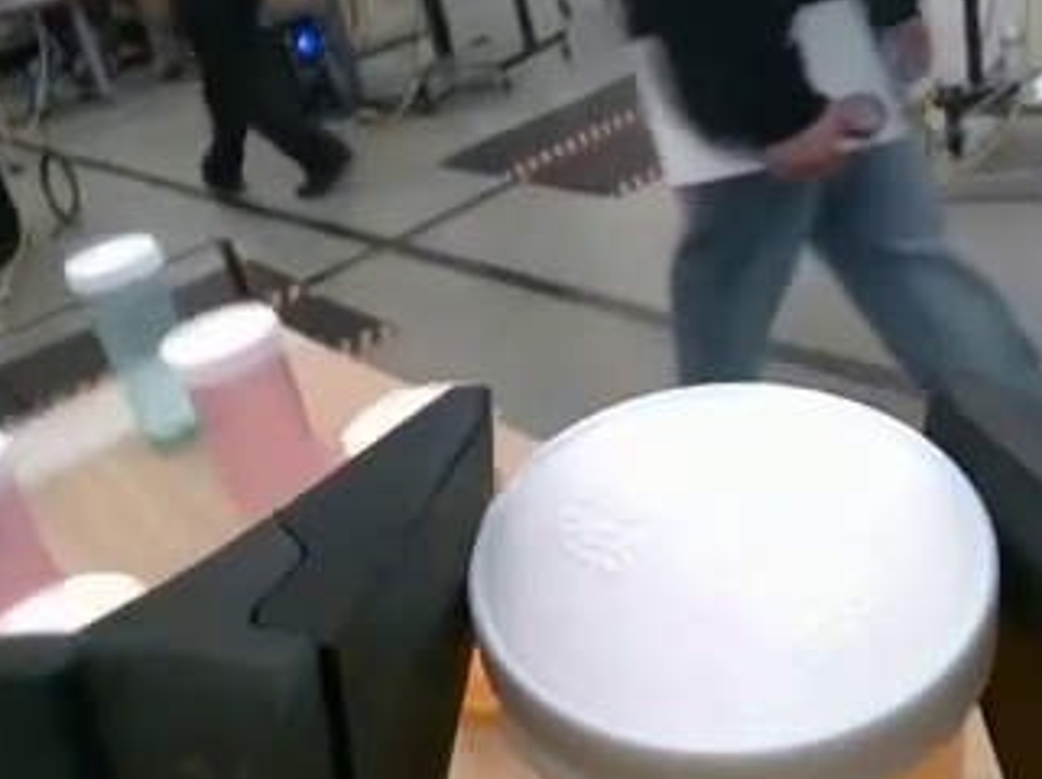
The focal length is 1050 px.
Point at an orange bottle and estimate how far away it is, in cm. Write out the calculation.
Location: (731, 634)
Endpoints: (472, 606), (998, 606)
Span in the image = 998 - 472 = 526 px
Real span ~ 4.0 cm
Depth = focal length * real span / span in the image = 1050 * 4.0 / 526 = 8.0 cm
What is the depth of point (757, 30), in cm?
97.9
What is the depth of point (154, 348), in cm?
31.5
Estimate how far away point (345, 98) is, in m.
4.673
